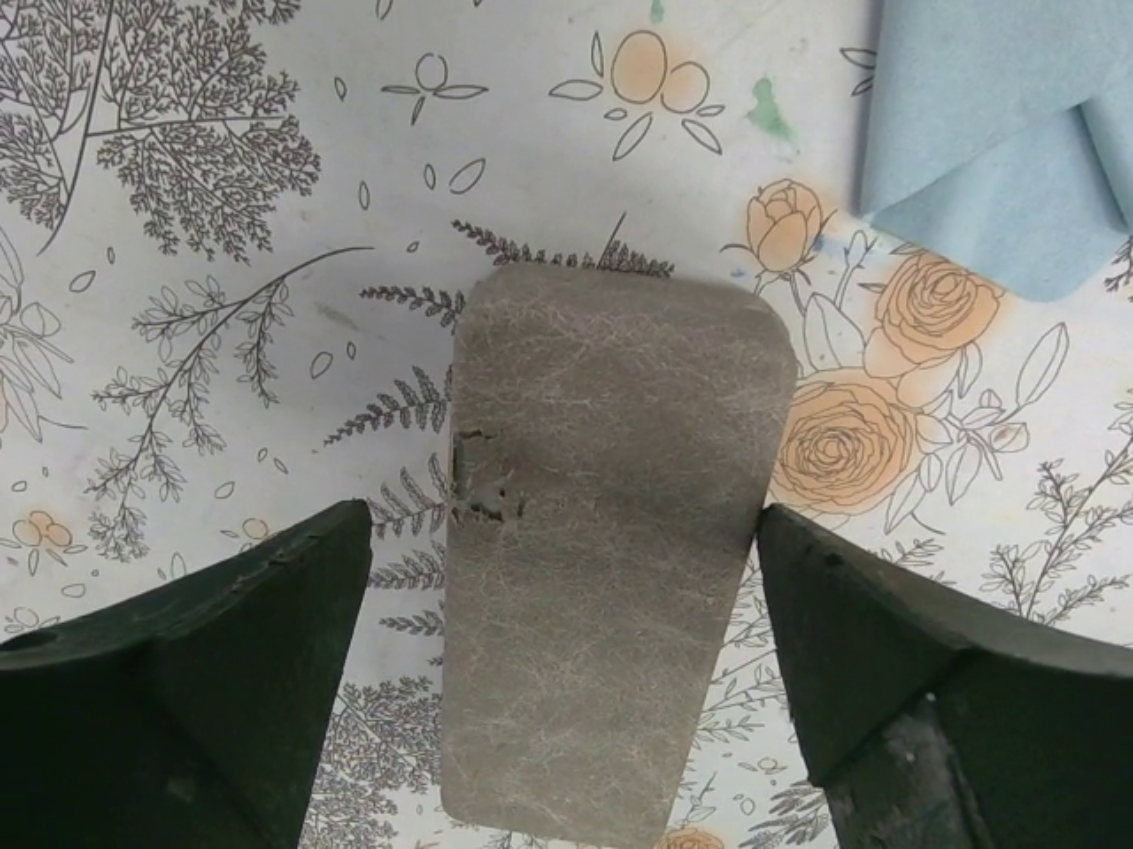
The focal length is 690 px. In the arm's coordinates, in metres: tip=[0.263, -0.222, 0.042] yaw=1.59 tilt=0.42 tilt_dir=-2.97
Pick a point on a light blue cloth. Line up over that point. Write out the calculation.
Light blue cloth: at (1001, 110)
Where the gripper would land: (560, 520)
Gap right in the picture ≈ 0.083 m
Gap up in the picture ≈ 0.082 m
Picture right, in the arm's axes = (cos(yaw), sin(yaw)) = (cos(1.59), sin(1.59)) = (-0.019, 1.000)
Picture up, in the arm's axes = (-sin(yaw), cos(yaw)) = (-1.000, -0.019)
Move = gap right × picture right + gap up × picture up = 0.083 × (-0.019, 1.000) + 0.082 × (-1.000, -0.019) = (-0.084, 0.081) m
New position = tip + move = (0.263, -0.222) + (-0.084, 0.081) = (0.179, -0.141) m
Length of the move = √((-0.084)² + 0.081²) = 0.117 m
Already lined up (within 0.02 m)? 0.117 ≥ 0.02, so no
